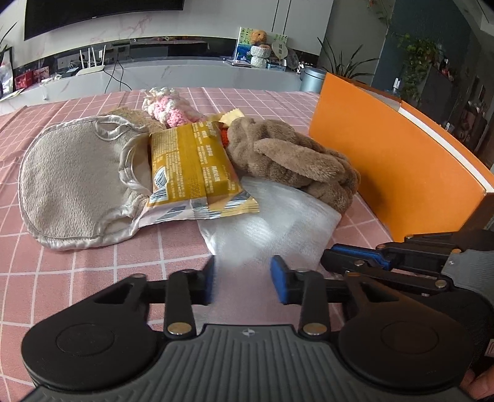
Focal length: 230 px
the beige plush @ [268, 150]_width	4.4 cm
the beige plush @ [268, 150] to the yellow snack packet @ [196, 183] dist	5.9 cm
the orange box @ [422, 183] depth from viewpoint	17.8 cm
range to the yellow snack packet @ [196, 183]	16.7 cm
